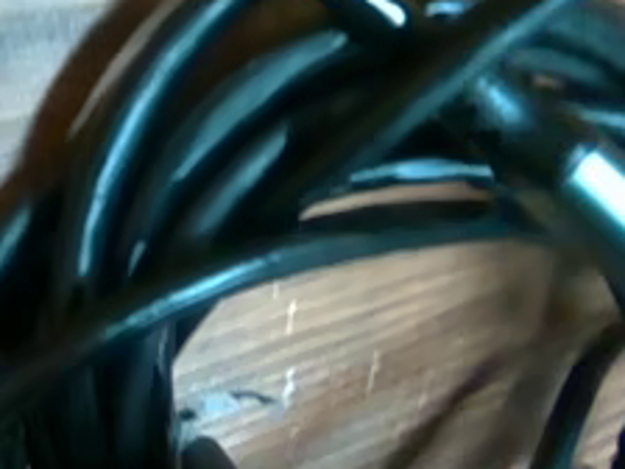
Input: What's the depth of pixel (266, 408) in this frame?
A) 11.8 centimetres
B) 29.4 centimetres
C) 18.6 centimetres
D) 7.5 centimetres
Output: A) 11.8 centimetres
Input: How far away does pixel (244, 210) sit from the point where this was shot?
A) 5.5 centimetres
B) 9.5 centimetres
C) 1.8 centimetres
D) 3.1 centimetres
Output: B) 9.5 centimetres
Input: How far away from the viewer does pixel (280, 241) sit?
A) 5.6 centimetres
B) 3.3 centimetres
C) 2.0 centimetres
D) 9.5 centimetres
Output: D) 9.5 centimetres
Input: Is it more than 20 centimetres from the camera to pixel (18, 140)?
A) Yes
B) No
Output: B) No
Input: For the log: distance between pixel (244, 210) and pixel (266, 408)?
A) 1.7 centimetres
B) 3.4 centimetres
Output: B) 3.4 centimetres
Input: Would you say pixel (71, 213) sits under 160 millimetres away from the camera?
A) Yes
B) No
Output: A) Yes
